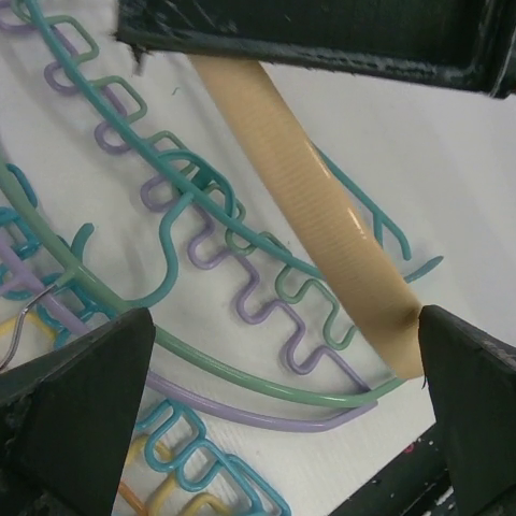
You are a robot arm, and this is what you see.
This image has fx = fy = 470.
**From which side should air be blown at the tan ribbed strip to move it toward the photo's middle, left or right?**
Right.

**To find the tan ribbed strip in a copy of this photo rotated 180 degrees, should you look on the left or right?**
Left.

